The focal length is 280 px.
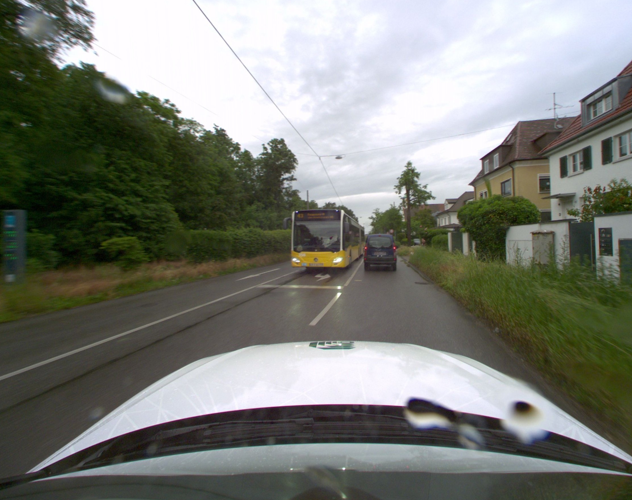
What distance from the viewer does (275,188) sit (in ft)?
149

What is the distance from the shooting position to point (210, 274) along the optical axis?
12879 millimetres

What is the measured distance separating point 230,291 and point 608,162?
19709 millimetres

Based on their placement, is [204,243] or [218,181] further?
[218,181]

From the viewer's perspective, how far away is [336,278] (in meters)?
10.7

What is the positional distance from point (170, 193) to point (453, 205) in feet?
154

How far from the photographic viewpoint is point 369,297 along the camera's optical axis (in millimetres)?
7122

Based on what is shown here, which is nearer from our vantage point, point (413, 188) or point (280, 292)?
point (280, 292)

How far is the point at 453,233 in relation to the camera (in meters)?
21.5

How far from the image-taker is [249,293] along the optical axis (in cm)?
780

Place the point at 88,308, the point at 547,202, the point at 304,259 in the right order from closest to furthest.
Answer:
the point at 88,308, the point at 304,259, the point at 547,202

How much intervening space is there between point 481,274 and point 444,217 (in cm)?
5254

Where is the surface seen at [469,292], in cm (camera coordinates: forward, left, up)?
(572, -325, -88)

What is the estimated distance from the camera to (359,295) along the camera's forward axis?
713cm

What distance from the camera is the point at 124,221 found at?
1504 cm

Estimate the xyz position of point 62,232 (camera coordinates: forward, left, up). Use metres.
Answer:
(13.27, 11.66, 0.83)

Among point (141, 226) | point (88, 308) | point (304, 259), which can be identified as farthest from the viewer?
point (141, 226)

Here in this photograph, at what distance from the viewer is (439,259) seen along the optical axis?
10.0 m

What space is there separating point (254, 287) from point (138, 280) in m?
3.84

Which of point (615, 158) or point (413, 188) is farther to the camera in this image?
point (413, 188)

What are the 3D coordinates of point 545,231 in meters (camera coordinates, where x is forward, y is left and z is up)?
(9.02, -7.81, 0.61)

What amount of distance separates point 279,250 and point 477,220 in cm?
1419

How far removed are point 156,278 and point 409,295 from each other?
8666 millimetres
